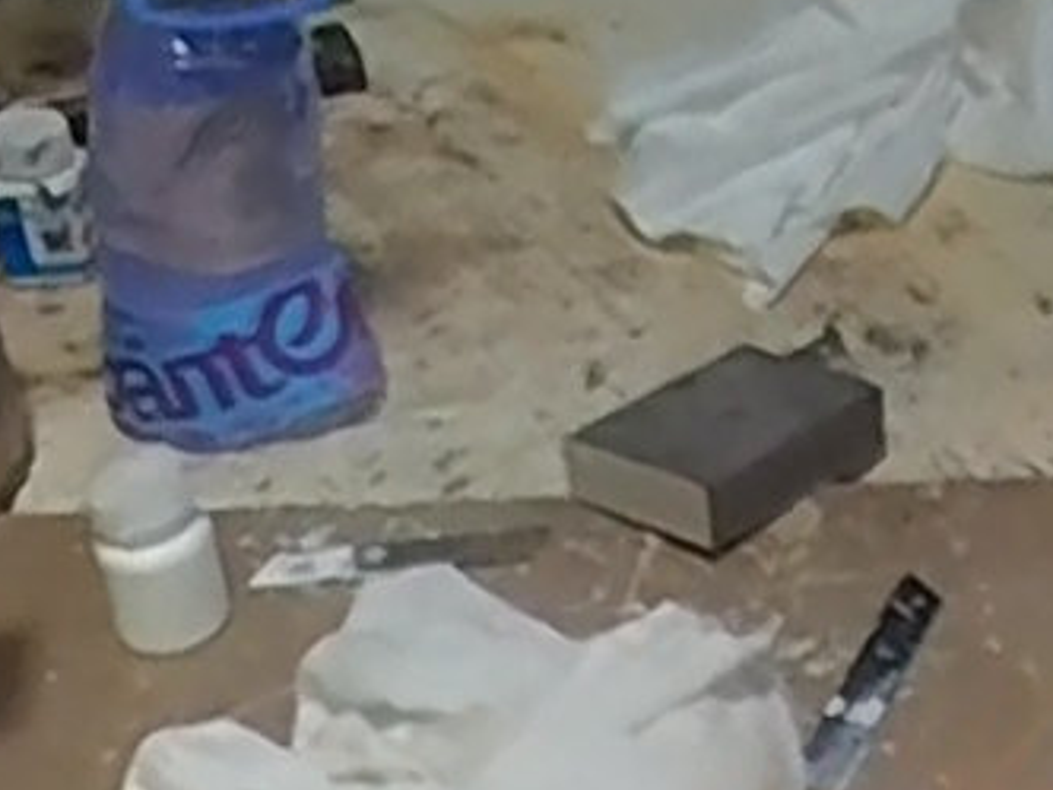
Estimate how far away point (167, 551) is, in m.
0.635
